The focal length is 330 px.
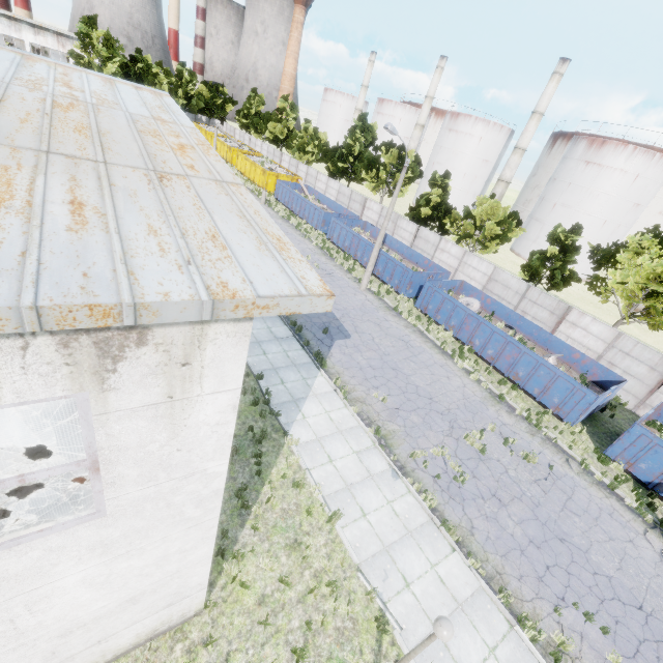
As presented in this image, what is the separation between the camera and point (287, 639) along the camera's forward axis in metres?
7.23

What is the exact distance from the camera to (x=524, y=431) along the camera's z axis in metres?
15.7

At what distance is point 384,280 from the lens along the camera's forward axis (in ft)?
87.2

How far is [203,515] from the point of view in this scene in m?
4.97

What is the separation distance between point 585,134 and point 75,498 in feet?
343

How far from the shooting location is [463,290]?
1010 inches

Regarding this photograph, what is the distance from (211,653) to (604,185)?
59.4 m

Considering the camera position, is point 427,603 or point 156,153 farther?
point 427,603

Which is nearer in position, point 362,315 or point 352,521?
point 352,521

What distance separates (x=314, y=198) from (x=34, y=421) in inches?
1483

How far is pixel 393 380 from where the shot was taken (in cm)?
1620

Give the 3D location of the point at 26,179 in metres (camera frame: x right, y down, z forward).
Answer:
(-2.74, -1.36, 2.98)

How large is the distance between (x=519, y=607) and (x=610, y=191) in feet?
176

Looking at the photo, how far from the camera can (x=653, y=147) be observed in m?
67.2

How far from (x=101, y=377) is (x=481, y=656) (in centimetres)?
1053

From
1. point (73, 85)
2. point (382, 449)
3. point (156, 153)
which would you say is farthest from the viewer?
point (382, 449)

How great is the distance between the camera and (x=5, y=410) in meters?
9.68

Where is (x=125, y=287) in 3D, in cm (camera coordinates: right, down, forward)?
(-143, -31, 231)

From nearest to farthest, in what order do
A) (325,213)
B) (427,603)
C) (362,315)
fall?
(427,603), (362,315), (325,213)

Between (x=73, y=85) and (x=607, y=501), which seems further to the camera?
(x=607, y=501)

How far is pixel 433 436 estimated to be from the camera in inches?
540

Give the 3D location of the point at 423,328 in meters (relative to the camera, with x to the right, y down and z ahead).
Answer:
(5.97, -0.17, 21.59)

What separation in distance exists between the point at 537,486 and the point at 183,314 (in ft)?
50.0
